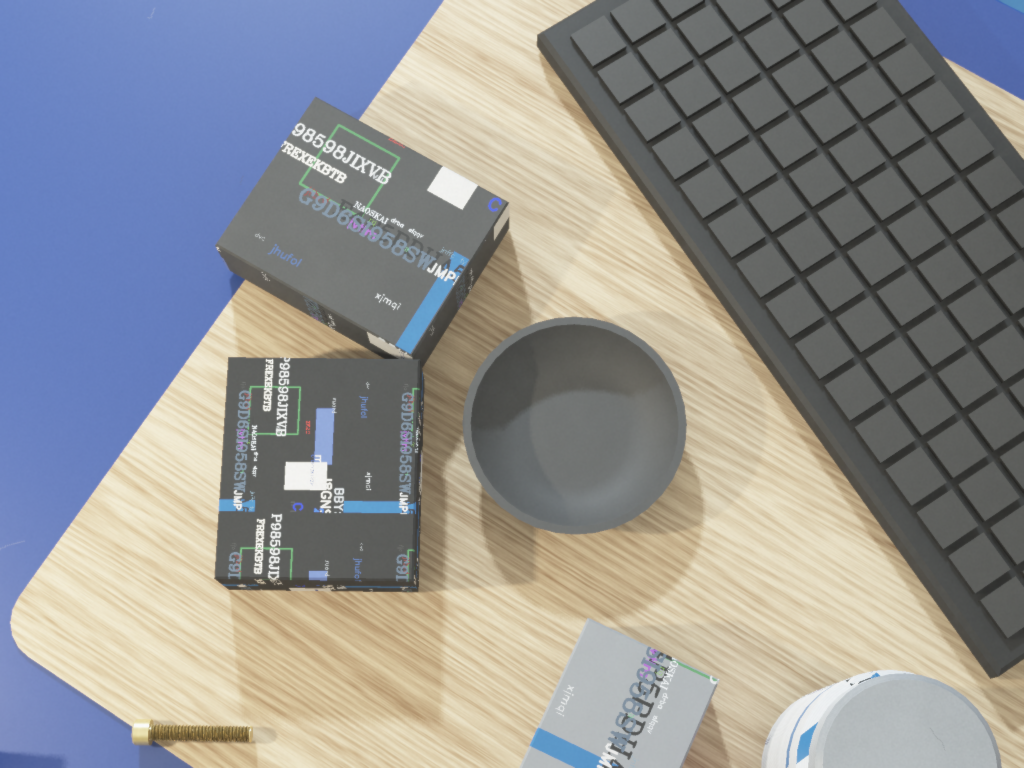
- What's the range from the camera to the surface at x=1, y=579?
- About 58.1 cm
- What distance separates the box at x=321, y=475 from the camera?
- About 55.8 cm
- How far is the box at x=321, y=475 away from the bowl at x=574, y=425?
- About 9.9 cm
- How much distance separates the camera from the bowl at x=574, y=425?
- About 59.0 cm
